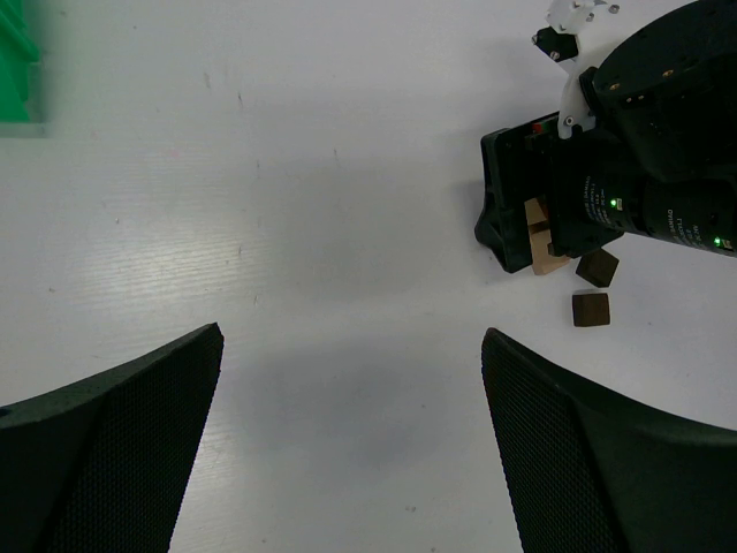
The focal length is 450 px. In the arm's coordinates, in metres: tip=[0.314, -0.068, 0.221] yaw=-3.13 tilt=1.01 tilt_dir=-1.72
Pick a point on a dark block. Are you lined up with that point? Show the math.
Dark block: at (591, 309)
Where the gripper would land if lowered vertically: (295, 330)
Gap right in the image ~ 0.267 m
Gap up in the image ~ 0.022 m
Image right, in the arm's axes = (cos(yaw), sin(yaw)) = (cos(-3.13), sin(-3.13)) = (-1.000, -0.012)
Image up, in the arm's axes = (-sin(yaw), cos(yaw)) = (0.012, -1.000)
Move = gap right * image right + gap up * image up = 0.267 * (-1.000, -0.012) + 0.022 * (0.012, -1.000) = (-0.267, -0.025) m
Goal = tip + move = (0.314, -0.068) + (-0.267, -0.025) = (0.047, -0.093) m
Length of the move = sqrt((-0.267)**2 + (-0.025)**2) = 0.268 m
Lined up (within 0.02 m)? 0.268 >= 0.02, so no
